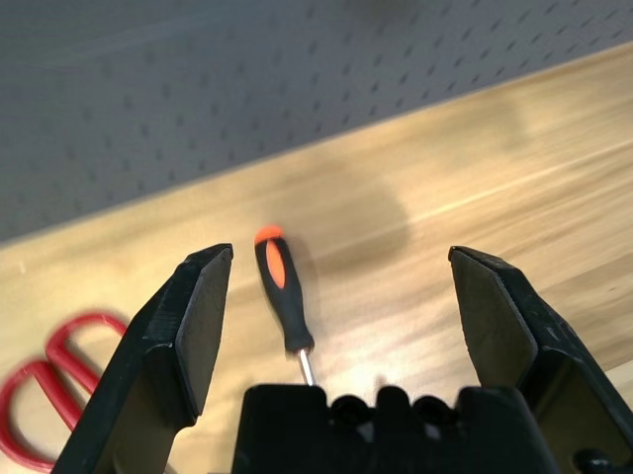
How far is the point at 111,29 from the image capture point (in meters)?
0.20

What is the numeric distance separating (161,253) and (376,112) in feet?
0.66

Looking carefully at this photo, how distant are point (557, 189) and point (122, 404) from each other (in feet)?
1.03

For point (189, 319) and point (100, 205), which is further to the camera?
point (100, 205)

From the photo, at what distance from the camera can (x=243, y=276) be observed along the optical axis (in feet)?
0.89

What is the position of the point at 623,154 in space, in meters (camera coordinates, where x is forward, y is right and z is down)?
(0.297, 0.241, -0.064)

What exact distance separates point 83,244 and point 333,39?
23.3 centimetres

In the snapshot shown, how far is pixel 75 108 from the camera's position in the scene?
0.740 ft

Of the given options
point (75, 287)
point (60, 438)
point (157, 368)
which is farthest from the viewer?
point (75, 287)

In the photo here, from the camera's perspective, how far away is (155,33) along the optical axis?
208mm

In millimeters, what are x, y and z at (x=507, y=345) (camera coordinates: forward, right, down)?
(90, 46, 25)

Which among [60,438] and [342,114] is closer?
[60,438]

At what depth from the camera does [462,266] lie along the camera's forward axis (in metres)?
0.12

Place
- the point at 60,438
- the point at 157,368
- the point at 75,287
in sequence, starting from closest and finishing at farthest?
the point at 157,368 → the point at 60,438 → the point at 75,287

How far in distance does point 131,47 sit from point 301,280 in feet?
0.56

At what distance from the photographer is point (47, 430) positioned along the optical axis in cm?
22.9

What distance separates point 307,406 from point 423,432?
0.70 inches

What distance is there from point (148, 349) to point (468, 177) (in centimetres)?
27.8

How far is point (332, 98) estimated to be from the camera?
291mm

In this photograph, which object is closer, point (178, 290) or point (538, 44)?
point (178, 290)

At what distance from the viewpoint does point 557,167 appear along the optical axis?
296 mm

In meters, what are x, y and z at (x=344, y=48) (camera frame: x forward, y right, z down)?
(0.260, 0.022, -0.127)

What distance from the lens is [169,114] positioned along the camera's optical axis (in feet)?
0.83
